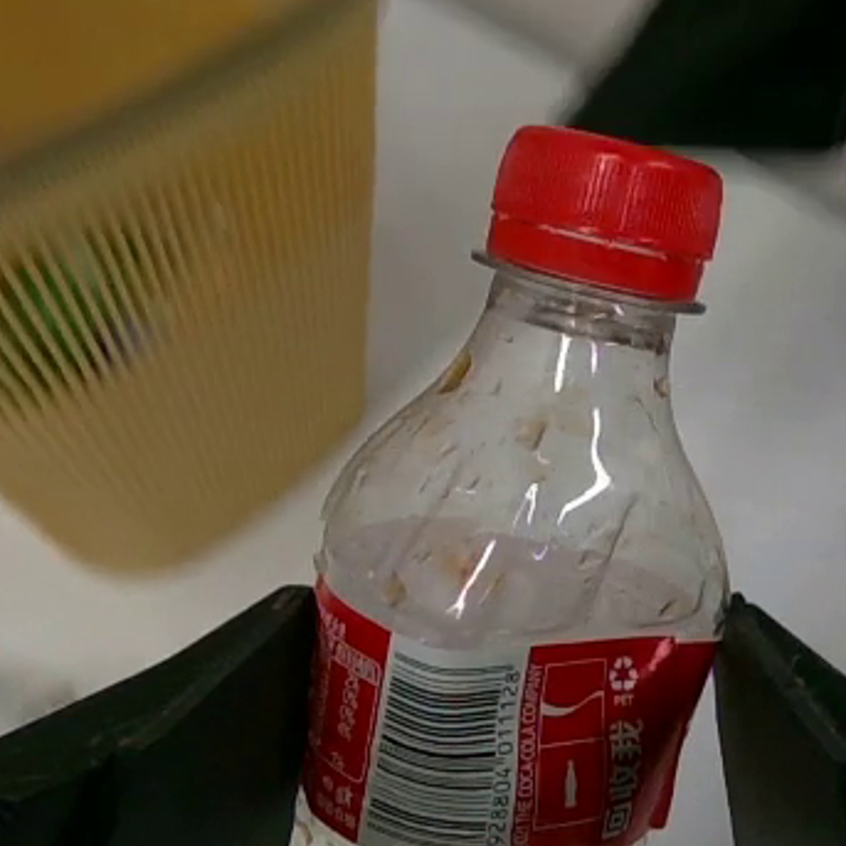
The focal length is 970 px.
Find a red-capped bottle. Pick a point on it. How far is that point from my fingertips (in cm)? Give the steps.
Where the fingertips would meet: at (515, 618), depth ≈ 14.9 cm
Red-capped bottle: at (524, 556), depth ≈ 11.6 cm
Ahead = object depth − fingertip depth = 11.6 − 14.9 = -3.3 cm
Right of the fingertips ≈ 0.2 cm
Down from the fingertips ≈ -1.1 cm
Straight-line distance = √(ahead² + right² + down²) = √((-3.3)² + 0.2² + (-1.1)²) = 3.5 cm
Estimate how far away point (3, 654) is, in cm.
48.8
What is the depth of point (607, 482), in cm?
12.0
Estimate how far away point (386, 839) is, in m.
0.122
